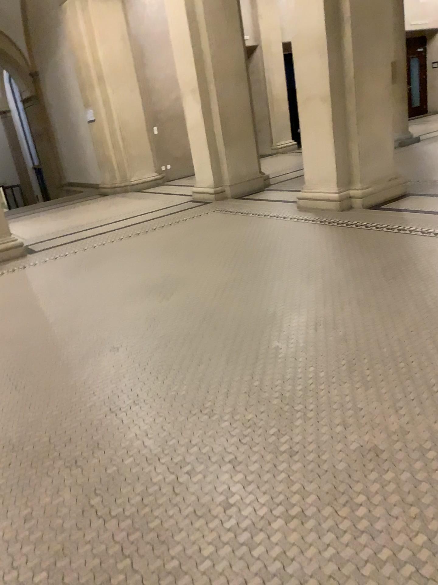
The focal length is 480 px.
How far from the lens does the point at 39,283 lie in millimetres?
4902

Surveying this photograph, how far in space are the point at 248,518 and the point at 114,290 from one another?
293 centimetres

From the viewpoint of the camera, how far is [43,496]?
197 centimetres

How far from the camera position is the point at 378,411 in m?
2.12

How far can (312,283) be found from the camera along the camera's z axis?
3.70 meters

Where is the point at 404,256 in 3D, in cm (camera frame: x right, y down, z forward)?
(149, -24, 388)

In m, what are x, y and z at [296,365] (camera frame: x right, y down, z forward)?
(0.42, 0.43, 2.60)

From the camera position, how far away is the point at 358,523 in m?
1.59

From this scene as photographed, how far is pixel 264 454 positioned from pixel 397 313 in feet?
4.77

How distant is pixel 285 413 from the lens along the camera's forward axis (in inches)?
87.1

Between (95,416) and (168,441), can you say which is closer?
(168,441)

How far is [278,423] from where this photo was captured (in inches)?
85.0

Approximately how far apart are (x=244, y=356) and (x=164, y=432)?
0.74 m

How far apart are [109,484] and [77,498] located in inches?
5.1

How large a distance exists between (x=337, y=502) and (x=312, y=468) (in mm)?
190

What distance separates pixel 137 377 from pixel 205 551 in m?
1.30

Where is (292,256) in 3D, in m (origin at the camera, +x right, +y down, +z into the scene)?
(0.67, -0.27, 4.38)

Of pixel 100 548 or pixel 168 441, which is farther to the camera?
pixel 168 441

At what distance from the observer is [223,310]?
11.4ft

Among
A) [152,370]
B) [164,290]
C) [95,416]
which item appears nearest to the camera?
[95,416]

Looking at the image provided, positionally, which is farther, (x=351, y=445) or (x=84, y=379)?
(x=84, y=379)

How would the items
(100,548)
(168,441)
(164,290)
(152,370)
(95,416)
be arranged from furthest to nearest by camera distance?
(164,290) > (152,370) > (95,416) > (168,441) > (100,548)

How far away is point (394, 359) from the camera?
2498mm
